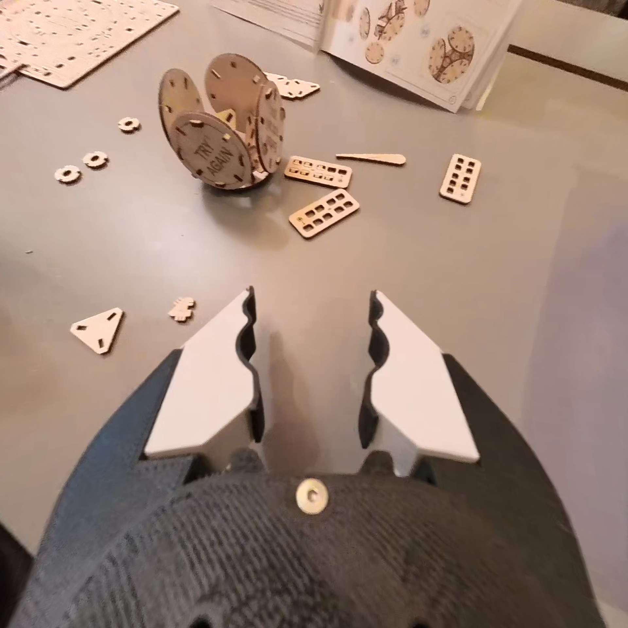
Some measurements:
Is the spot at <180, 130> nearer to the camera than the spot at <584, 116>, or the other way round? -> The spot at <180, 130>.
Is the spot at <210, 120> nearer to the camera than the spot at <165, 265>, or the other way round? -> The spot at <210, 120>.
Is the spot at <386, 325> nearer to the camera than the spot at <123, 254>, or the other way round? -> The spot at <386, 325>.
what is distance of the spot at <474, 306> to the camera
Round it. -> Roughly 18 cm.
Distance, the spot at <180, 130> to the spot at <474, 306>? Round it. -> Just about 22 cm.
